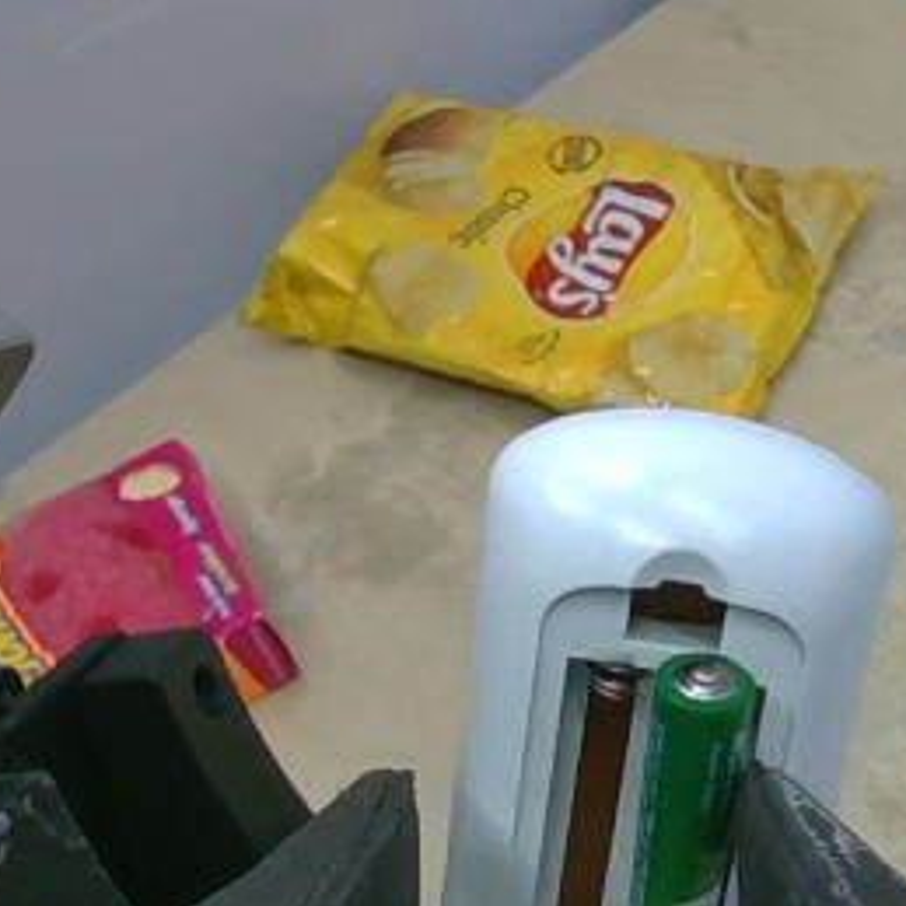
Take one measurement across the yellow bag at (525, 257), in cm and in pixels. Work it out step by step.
Actual span ≈ 22.4 cm
Edge pixels: (301, 219), (814, 308)
Span in pixels = √((814 − 301)² + (308 − 219)²) = 521 px
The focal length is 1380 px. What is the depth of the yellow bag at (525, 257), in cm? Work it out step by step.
Depth = focal length × actual span ÷ span in pixels = 1380 × 22.4 ÷ 521 = 59.3 cm
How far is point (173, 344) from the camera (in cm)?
65.7
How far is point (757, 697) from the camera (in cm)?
14.4
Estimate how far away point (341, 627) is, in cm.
51.8
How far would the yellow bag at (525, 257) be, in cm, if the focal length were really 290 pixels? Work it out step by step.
Depth = focal length × actual span ÷ span in pixels = 290 × 22.4 ÷ 521 = 12.5 cm
